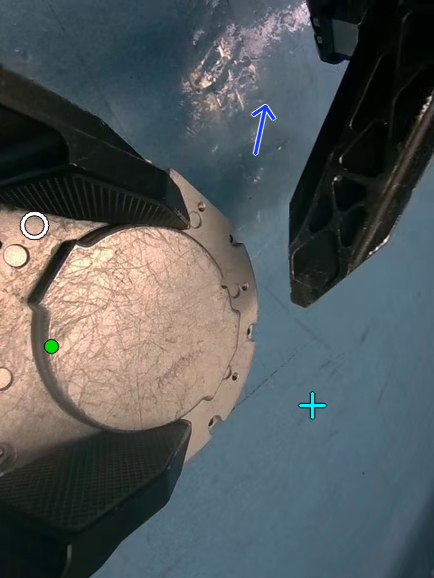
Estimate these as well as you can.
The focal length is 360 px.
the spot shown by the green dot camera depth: 7.9 centimeters
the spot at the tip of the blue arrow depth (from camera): 16.8 centimeters
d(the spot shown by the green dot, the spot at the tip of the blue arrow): 14.6 centimeters
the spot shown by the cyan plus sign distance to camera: 22.8 centimeters
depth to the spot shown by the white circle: 8.0 centimeters
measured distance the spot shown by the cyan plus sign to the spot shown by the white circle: 20.2 centimeters
